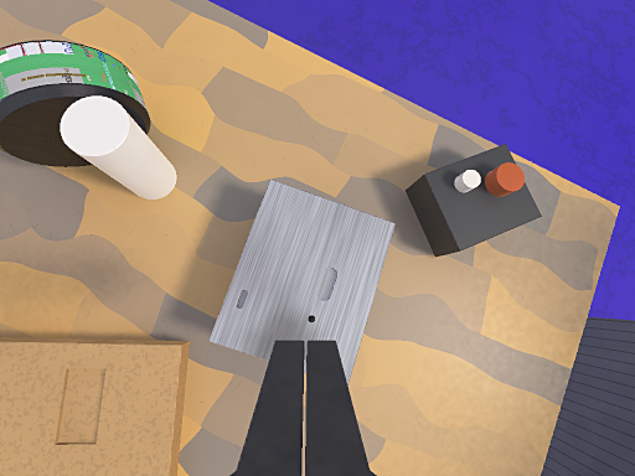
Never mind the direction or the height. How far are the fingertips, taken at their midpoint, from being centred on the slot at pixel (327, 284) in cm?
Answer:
3.5
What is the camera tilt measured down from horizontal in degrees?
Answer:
79
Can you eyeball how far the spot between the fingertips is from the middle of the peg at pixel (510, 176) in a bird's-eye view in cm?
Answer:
17.5
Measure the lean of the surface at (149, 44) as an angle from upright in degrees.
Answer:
90
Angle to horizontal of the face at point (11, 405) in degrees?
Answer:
0
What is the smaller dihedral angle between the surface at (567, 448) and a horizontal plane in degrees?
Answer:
90
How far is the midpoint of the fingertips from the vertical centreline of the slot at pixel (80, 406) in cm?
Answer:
13.7
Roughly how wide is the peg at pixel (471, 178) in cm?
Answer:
1.3
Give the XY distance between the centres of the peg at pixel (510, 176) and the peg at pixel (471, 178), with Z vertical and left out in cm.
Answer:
2.6
